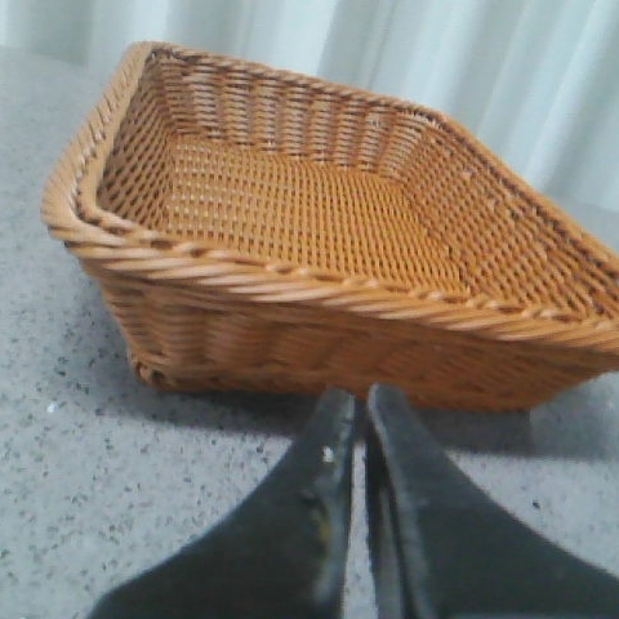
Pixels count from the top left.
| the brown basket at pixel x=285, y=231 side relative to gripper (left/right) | left |
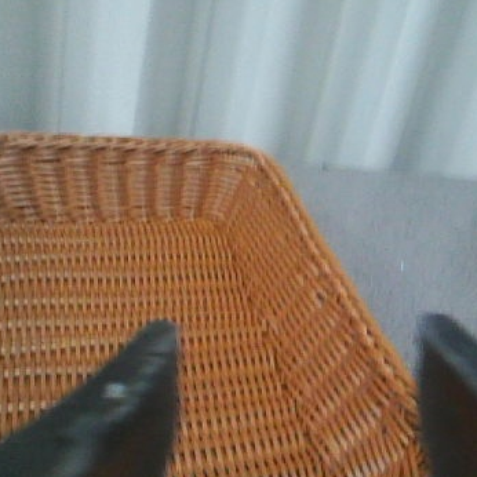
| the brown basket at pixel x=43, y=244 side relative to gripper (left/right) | left |
